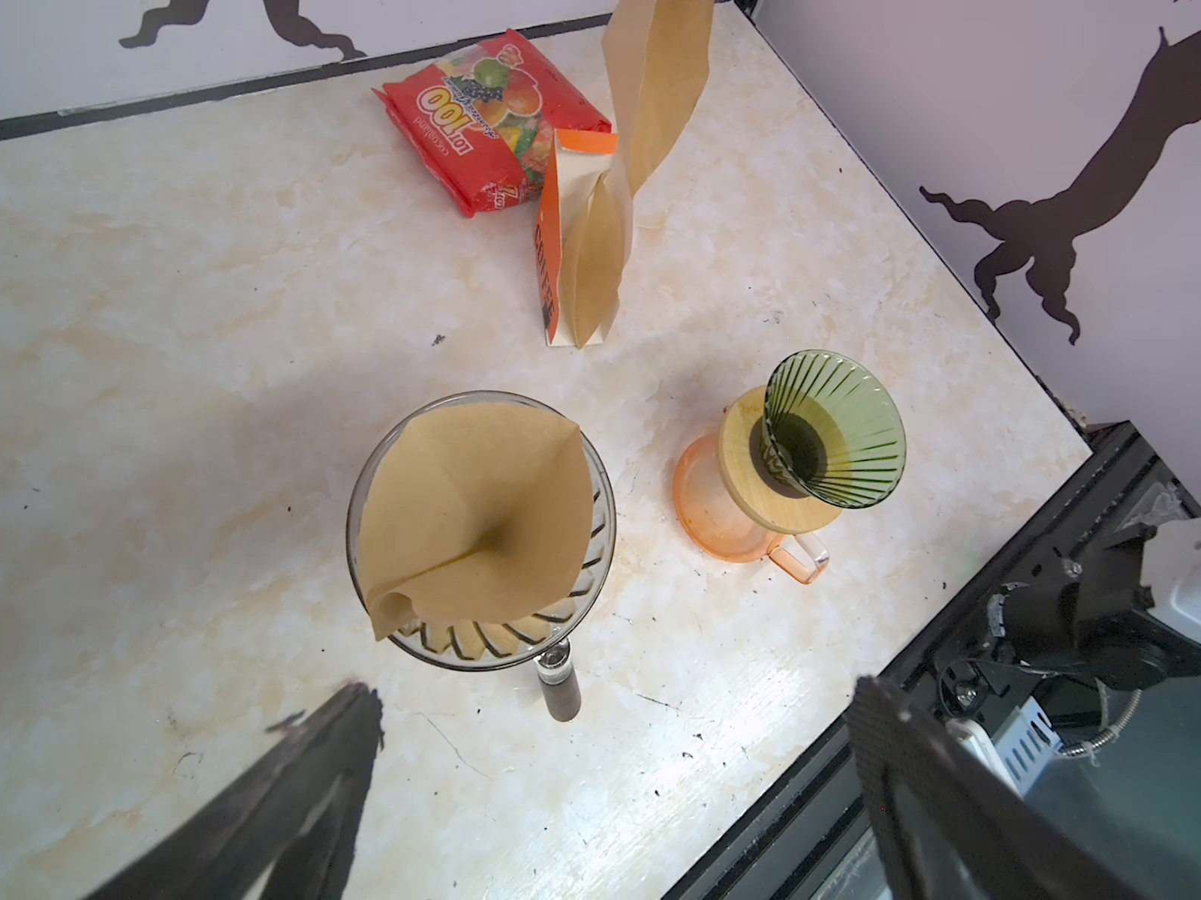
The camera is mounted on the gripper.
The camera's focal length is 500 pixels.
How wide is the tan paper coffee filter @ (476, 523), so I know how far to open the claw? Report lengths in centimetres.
I'd put it at 9.3 cm.
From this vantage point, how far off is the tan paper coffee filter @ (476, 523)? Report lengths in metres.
The depth is 0.263 m.
